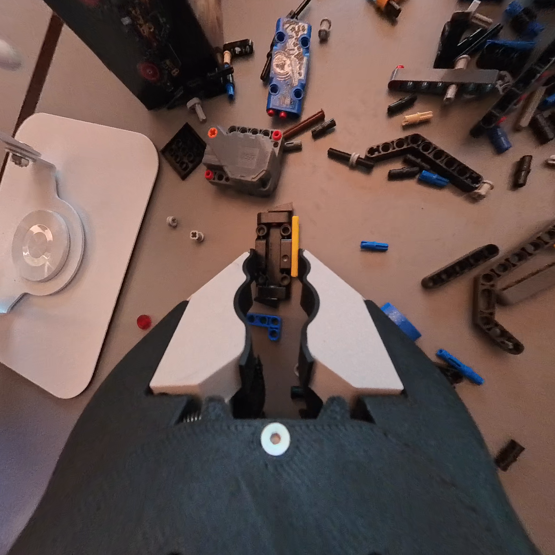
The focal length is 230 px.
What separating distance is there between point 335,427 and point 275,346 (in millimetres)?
108

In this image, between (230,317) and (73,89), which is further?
(73,89)

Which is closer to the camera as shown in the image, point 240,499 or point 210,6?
point 240,499

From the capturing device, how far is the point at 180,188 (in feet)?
0.598

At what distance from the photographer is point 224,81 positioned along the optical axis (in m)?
0.169

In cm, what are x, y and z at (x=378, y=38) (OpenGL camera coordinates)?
(6.6, 15.6, -15.3)

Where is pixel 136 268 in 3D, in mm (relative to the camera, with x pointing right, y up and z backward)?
(-113, 7, -187)

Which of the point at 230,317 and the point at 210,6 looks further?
the point at 210,6

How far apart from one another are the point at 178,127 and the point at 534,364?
0.278 m

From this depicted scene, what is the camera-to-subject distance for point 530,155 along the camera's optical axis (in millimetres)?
124

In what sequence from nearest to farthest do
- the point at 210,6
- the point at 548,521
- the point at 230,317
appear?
the point at 230,317
the point at 548,521
the point at 210,6

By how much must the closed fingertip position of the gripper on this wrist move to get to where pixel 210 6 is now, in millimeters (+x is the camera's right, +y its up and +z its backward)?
(-45, 166, -4)

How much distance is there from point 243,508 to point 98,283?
209 millimetres

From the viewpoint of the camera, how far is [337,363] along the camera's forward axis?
69mm

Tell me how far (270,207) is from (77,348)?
0.195 m

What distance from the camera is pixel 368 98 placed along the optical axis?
15.2 cm

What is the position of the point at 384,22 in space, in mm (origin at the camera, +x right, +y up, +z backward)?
(70, 167, -152)

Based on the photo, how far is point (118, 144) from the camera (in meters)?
0.194

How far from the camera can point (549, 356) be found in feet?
0.399

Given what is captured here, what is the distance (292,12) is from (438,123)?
0.125 m

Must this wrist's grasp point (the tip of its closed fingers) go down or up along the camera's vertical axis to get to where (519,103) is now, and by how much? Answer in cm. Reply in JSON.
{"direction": "up", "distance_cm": 8.0}

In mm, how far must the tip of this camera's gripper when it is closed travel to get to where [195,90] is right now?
139

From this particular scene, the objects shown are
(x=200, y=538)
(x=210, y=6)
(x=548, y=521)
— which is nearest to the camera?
(x=200, y=538)

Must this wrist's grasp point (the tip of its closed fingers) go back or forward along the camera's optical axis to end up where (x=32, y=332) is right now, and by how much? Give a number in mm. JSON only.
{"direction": "forward", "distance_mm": 53}

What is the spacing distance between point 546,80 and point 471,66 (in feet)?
0.126

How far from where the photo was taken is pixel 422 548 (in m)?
0.037

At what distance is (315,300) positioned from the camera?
0.308 ft
